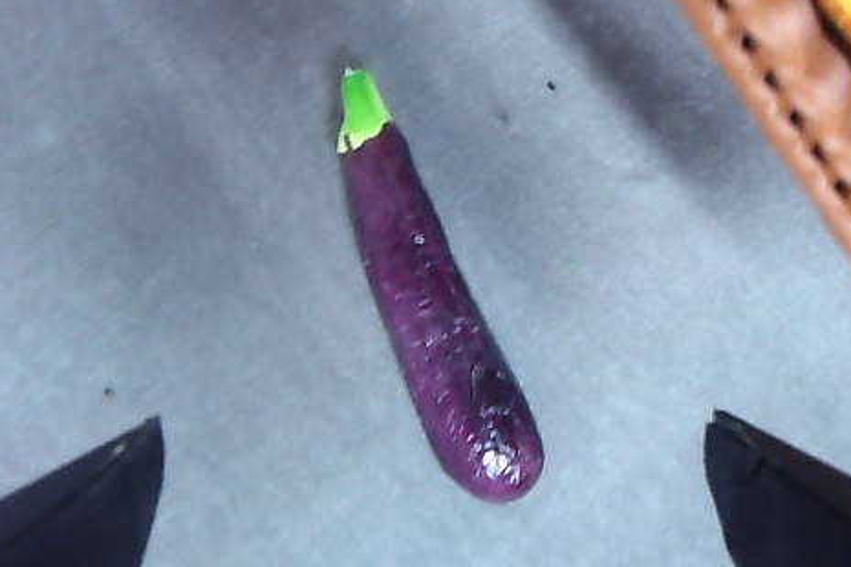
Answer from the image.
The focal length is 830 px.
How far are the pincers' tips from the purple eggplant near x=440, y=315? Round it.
Right now, the purple eggplant near x=440, y=315 is 7 inches from the gripper tips.
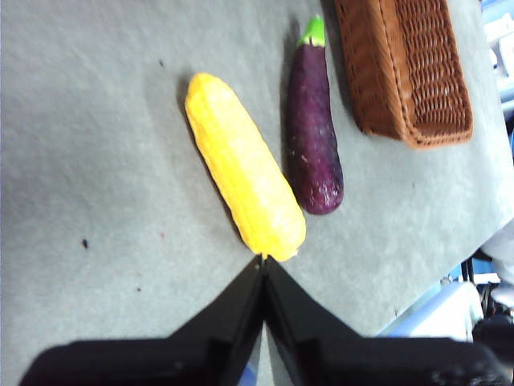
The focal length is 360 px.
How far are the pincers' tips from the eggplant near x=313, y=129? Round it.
Right now, the eggplant near x=313, y=129 is 7 inches from the gripper tips.
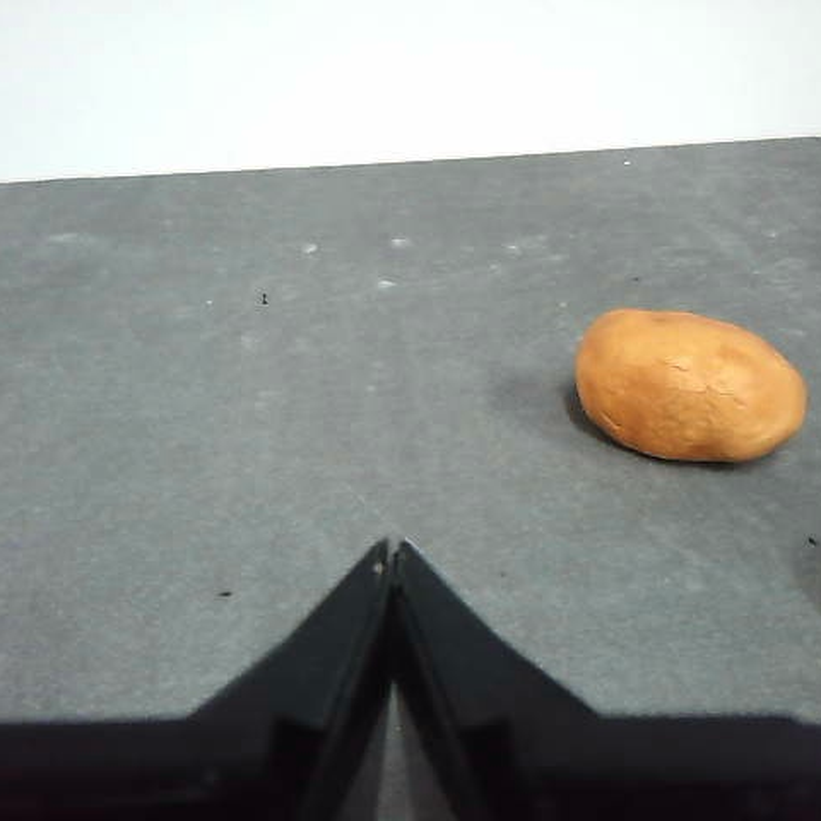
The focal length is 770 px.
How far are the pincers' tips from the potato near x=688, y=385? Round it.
Right now, the potato near x=688, y=385 is 8 inches from the gripper tips.
